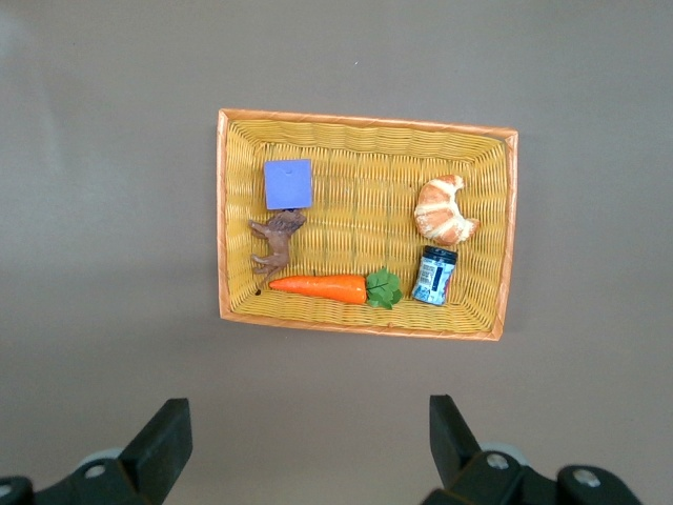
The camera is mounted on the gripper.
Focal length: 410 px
Report the depth value at the yellow basket at (x=235, y=233). Report lengths in cm. Just the number.
Answer:
55.5
What depth does the camera see the point at (x=457, y=350) at? Report lengths in cm. Just the number.
Answer:
60.5
How far is the point at (x=46, y=284) from where the picture was taken? Report lengths in cm. Just the number.
Answer:
60.8
